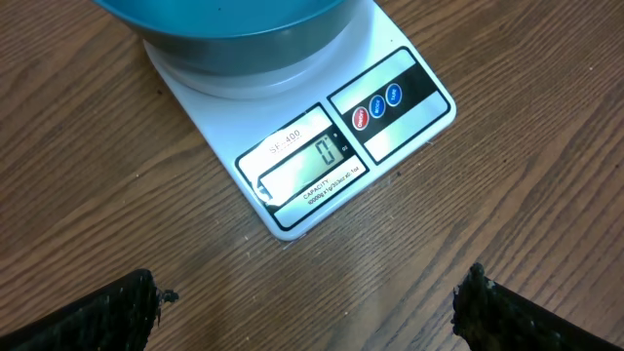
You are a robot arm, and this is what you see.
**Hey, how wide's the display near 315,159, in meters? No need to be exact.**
0.02 m

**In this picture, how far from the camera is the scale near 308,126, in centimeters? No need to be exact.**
20 cm

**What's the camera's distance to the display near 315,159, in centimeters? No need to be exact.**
20 cm

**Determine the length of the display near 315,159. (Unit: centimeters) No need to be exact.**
5 cm

